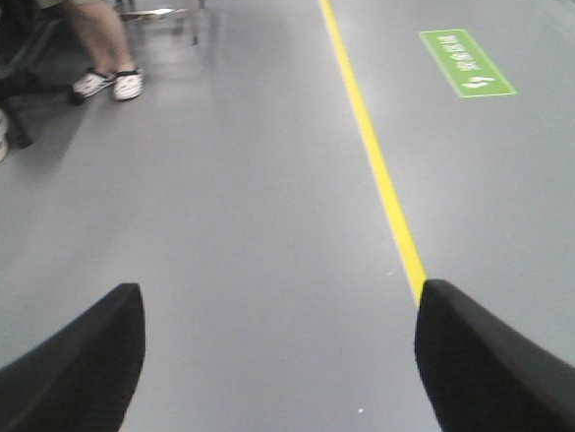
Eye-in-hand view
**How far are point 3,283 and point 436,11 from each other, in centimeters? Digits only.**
268.3

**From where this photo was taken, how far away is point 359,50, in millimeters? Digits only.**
2543

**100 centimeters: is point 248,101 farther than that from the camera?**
Yes

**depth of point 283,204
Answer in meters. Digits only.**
1.699

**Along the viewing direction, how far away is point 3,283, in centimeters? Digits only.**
147.8

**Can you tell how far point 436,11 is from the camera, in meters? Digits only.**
2.902

